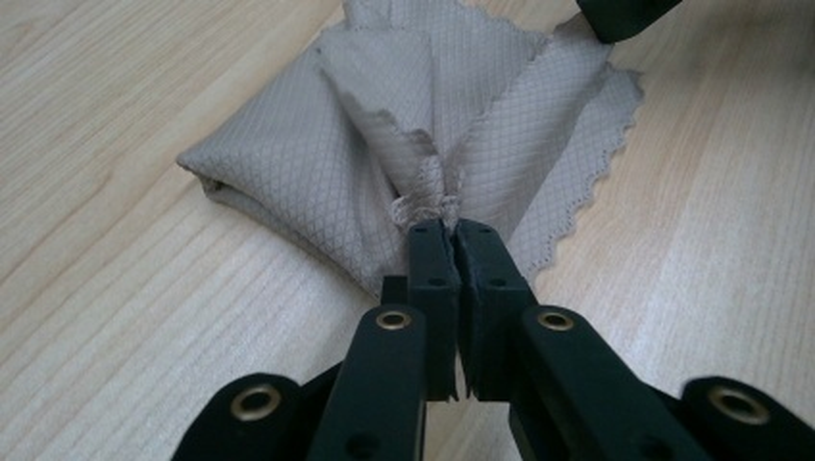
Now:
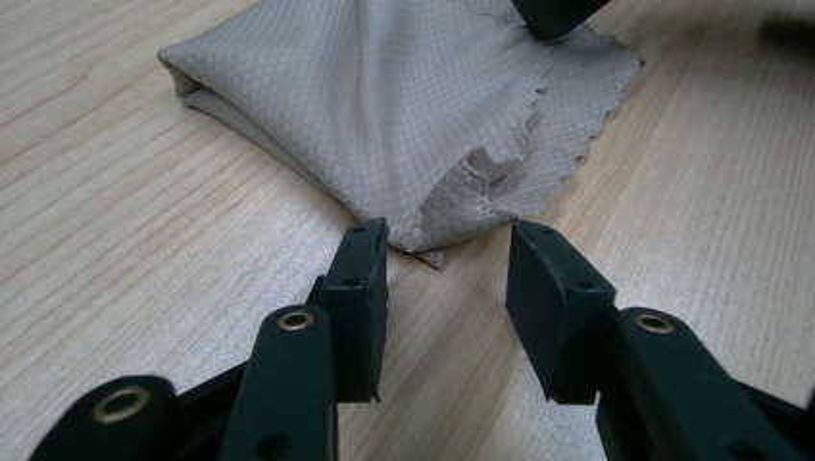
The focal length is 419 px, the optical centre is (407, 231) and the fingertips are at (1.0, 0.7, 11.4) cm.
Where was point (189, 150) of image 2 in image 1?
[225, 253]
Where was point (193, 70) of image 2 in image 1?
[212, 172]
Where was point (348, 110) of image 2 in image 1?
[367, 196]
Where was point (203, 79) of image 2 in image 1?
[224, 179]
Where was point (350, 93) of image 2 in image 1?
[368, 178]
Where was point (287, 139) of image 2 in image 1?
[312, 235]
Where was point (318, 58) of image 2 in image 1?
[334, 144]
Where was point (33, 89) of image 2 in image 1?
[63, 195]
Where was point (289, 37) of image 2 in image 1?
[302, 123]
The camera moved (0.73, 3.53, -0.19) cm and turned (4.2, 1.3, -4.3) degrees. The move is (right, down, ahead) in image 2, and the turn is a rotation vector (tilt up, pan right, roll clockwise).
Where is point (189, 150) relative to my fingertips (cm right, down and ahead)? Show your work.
In image 1: (225, 253)
Lens distortion: small
With the camera's turn undone = (225, 253) rotated by (-4.2, -1.3, 4.3) degrees = (210, 270)
Parallax in y = 270 - 150 = 120 px
Pixels from centre = 270 - 231 = 39 px
Depth = (focal length * move down - pixels from centre * move ahead) / parallax = (419 * 3.53 - 39 * (-0.19)) / 120 = (1479.07 - (-7.41)) / 120 = 1486.48 / 120 = 12.4 cm
Right of the camera = (x - centre x) * depth / focal length = (189 - 407) * 12.4 / 419 = -6.5 cm
Down from the camera = (y - centre y) * depth / focal length = (150 - 231) * 12.4 / 419 = -2.4 cm
From the fingertips = (right, down, depth) - fingertips = (-6.5, -2.4, 12.4) - (1.0, 0.7, 11.4) = (-7.5, -3.1, 1.0) cm
Between the fingers? no
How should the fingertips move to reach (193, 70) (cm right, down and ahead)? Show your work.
In image 1: (212, 172)
Lens distortion: small
With the camera's turn undone = (212, 172) rotated by (-4.2, -1.3, 4.3) degrees = (206, 188)
Parallax in y = 188 - 70 = 118 px
Pixels from centre = 188 - 231 = -43 px
Depth = (focal length * move down - pixels from centre * move ahead) / parallax = (419 * 3.53 - (-43) * (-0.19)) / 118 = (1479.07 - 8.17) / 118 = 1470.9 / 118 = 12.5 cm
Right of the camera ~ -6.5 cm
Down from the camera ~ -4.9 cm
From the fingertips = (right, down, depth) - fingertips = (-6.5, -4.9, 12.5) - (1.0, 0.7, 11.4) = (-7.5, -5.6, 1.1) cm
Between the fingers? no
